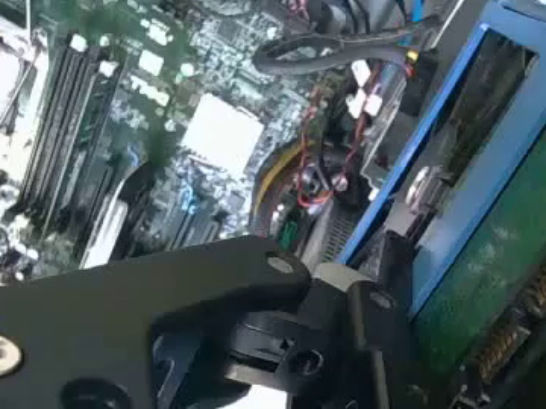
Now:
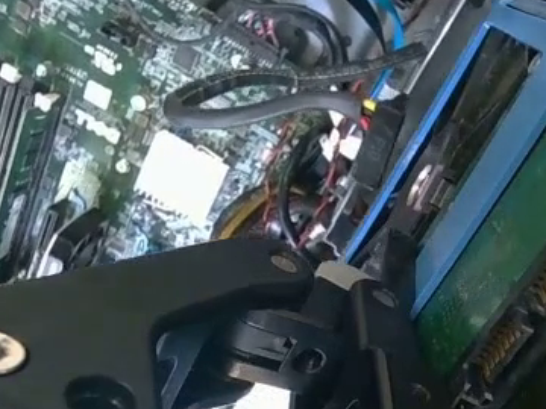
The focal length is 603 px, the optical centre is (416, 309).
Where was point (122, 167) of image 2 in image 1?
[170, 126]
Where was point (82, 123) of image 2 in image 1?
[136, 88]
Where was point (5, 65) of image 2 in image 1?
[76, 37]
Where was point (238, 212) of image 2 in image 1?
[277, 162]
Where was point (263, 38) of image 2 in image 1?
[295, 13]
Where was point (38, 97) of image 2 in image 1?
[103, 64]
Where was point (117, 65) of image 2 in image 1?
[169, 37]
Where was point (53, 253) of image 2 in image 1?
[120, 197]
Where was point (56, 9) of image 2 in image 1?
out of view
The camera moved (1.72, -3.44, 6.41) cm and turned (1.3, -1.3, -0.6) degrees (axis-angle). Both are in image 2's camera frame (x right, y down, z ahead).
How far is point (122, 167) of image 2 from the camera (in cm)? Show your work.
In image 1: (170, 126)
Lens distortion: small
Without the rotation = (170, 126) rotated by (-1.3, 1.3, 0.6) degrees = (189, 140)
Parallax in x = 189 − 122 = 67 px
Pixels from centre = 189 − 416 = -227 px
Depth = (focal length × move right − pixels from centre × move ahead) / parallax = (603 × 1.72 − (-227) × 6.41) / 67 = (1037.16 − (-1455.07)) / 67 = 2492.23 / 67 = 37.2 cm
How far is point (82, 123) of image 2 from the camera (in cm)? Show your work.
In image 1: (136, 88)
Lens distortion: small
Without the rotation = (136, 88) rotated by (-1.3, 1.3, 0.6) degrees = (157, 103)
Parallax in x = 157 − 82 = 75 px
Pixels from centre = 157 − 416 = -259 px
Depth = (focal length × move right − pixels from centre × move ahead) / parallax = (603 × 1.72 − (-259) × 6.41) / 75 = (1037.16 − (-1660.19)) / 75 = 2697.35 / 75 = 36.0 cm
